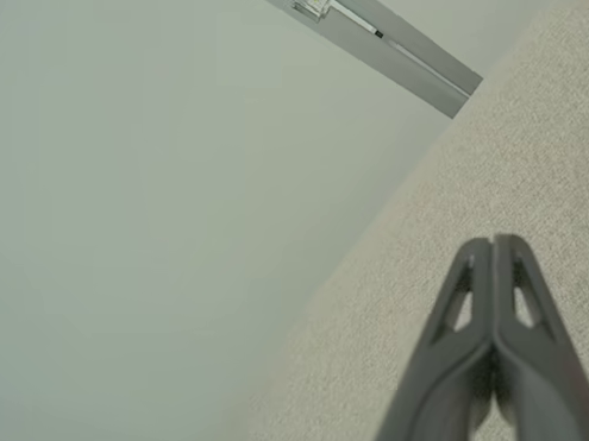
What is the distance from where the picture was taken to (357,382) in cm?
37.2

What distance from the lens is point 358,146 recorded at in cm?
83.6

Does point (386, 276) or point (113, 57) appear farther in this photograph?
point (113, 57)

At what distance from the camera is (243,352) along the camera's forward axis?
1064 mm

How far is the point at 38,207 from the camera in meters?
0.943

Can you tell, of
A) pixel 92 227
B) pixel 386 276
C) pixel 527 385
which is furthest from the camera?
pixel 92 227

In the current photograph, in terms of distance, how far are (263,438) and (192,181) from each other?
1.572 ft

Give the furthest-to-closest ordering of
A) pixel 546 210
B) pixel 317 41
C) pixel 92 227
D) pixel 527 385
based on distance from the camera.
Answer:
1. pixel 92 227
2. pixel 317 41
3. pixel 546 210
4. pixel 527 385

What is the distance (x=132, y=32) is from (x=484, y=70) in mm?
441

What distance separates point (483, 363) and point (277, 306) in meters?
0.939

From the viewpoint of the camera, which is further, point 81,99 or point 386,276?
point 81,99

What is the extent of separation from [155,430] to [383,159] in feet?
2.260

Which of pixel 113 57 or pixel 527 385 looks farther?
pixel 113 57

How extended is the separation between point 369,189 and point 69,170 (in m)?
0.402

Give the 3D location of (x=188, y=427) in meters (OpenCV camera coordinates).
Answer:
(-0.183, 0.378, 1.176)

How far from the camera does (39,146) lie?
89.0 centimetres

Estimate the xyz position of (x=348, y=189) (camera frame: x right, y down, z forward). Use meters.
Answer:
(0.077, -0.045, 0.874)

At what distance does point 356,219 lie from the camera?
2.943ft

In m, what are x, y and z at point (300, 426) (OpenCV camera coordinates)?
(0.005, 0.143, 0.427)

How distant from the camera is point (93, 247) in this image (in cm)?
97.2

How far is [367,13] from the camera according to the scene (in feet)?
2.437

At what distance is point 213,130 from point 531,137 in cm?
59.0

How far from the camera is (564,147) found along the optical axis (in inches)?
10.91
